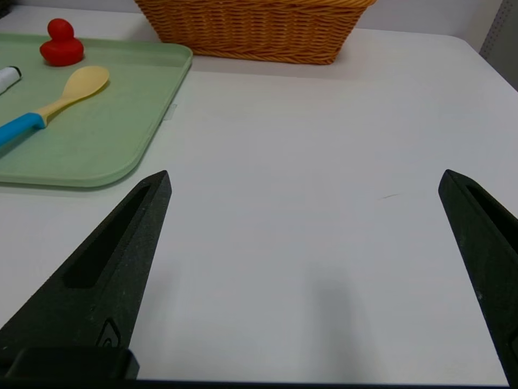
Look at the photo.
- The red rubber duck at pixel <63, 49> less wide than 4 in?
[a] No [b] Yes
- b
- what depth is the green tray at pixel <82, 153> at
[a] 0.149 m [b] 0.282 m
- b
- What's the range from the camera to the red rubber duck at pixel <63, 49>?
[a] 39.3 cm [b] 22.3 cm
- a
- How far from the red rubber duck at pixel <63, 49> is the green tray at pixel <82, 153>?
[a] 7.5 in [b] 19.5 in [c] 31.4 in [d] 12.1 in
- a
